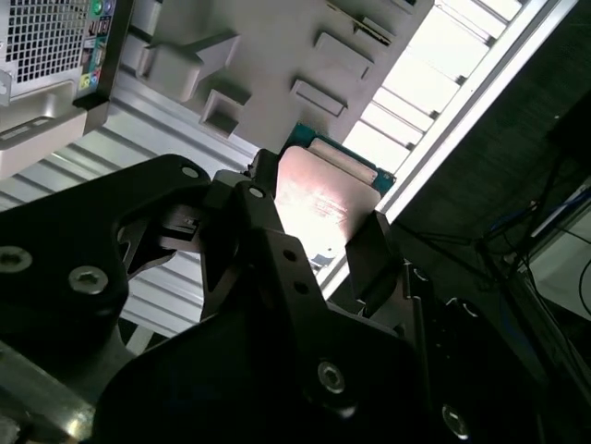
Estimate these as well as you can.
the spot at pixel <143, 30> range from camera	36.0 cm
farther of the spot at pixel <485, 221> and the spot at pixel <244, 92>	The spot at pixel <485, 221>
the spot at pixel <223, 345> depth	6.7 cm
nearer item, the spot at pixel <394, 94> vs the spot at pixel <259, 180>	The spot at pixel <259, 180>
the spot at pixel <57, 179> depth from viewpoint	46.2 cm
range the spot at pixel <394, 94> to the spot at pixel <244, 92>	15.3 cm
the spot at pixel <143, 30> to the spot at pixel <57, 179> dist	22.8 cm
